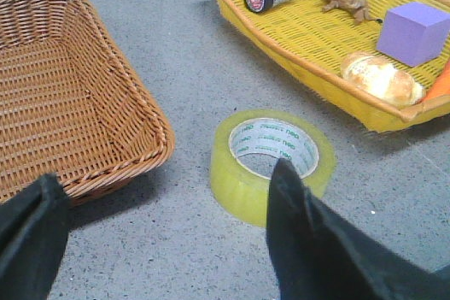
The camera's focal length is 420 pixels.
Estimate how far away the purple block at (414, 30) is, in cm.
54.2
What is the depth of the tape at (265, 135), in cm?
40.0
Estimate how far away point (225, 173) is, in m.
0.37
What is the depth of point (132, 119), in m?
0.41
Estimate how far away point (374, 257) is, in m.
0.07
